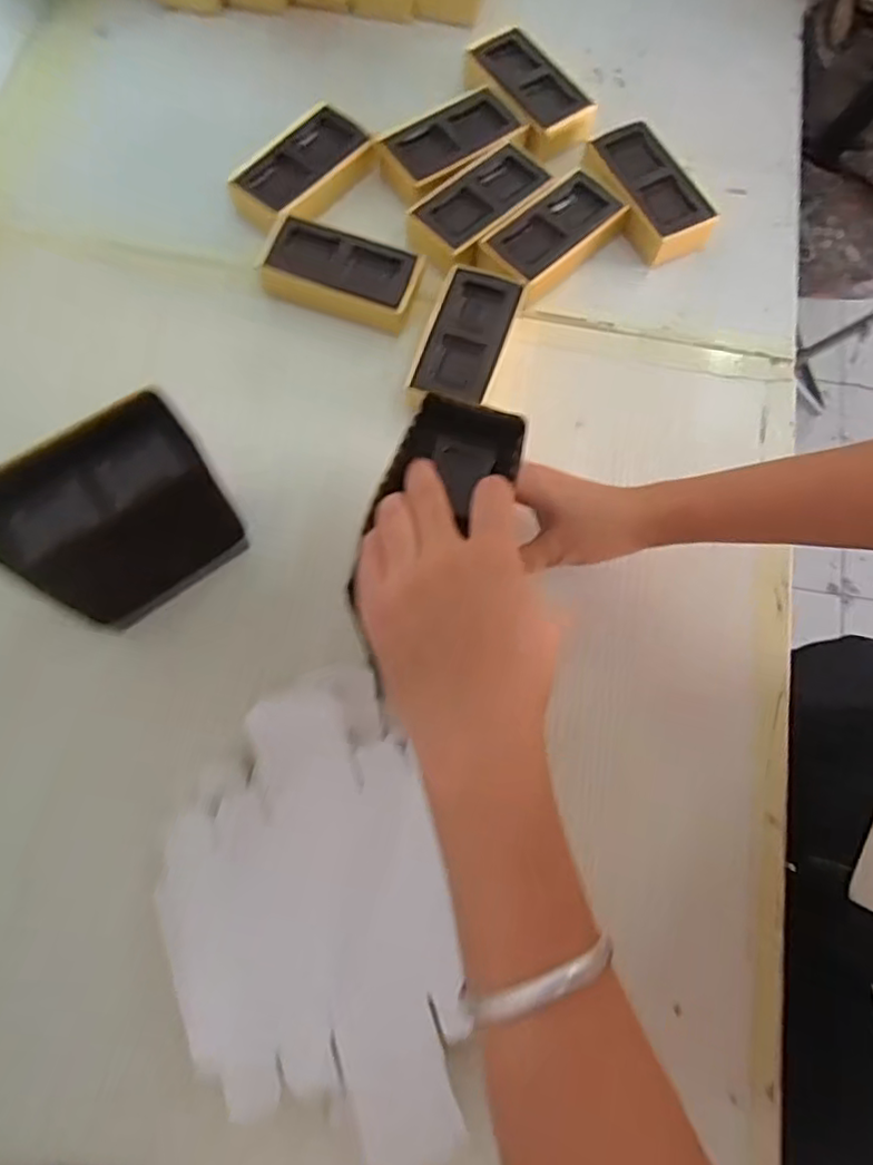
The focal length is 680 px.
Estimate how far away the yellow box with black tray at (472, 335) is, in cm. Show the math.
Opposite edges: (463, 266), (415, 401)
Physical span ≈ 10.8 cm
Apparent span = sqrt((463 - 415)^2 + (401 - 266)^2) = 143 px
Depth = focal length * physical span / apparent span = 680 * 10.8 / 143 = 51.4 cm
